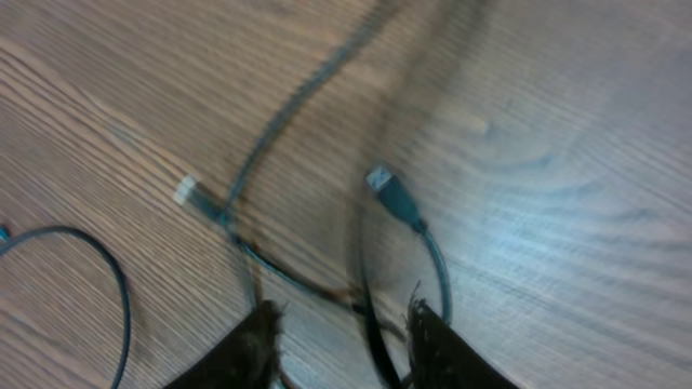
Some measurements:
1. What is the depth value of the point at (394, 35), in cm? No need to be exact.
22 cm.
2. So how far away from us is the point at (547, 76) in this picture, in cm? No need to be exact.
The point at (547, 76) sits about 20 cm away.
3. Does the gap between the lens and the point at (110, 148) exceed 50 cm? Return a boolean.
False
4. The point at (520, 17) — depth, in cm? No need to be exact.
Estimated at 21 cm.
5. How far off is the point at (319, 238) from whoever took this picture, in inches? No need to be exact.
The camera is 9 in from the point at (319, 238).
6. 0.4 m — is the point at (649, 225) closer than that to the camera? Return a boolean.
True
